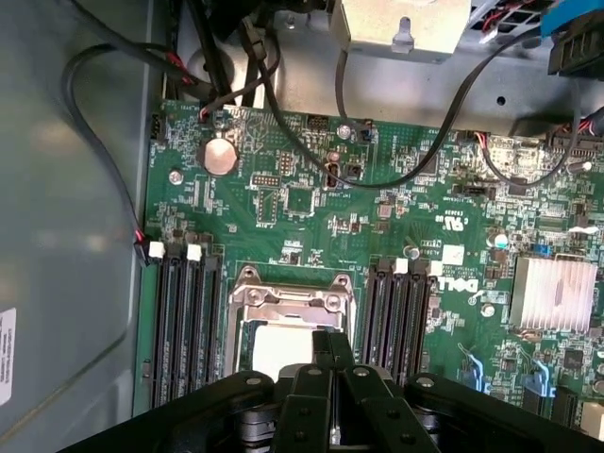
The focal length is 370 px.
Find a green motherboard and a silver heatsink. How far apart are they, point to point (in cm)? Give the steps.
Green motherboard: pixel (277, 217), depth ≈ 22.0 cm
Silver heatsink: pixel (552, 296), depth ≈ 22.2 cm
Gap across the image ≈ 17.2 cm
Depth gap = 22.2 − 22.0 = 0.2 cm
Straight-line distance = √(gap across the image² + depth gap²) = √(17.2² + 0.2²) = 17.2 cm
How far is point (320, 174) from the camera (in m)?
0.220
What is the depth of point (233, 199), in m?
0.218
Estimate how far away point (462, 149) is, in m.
0.223
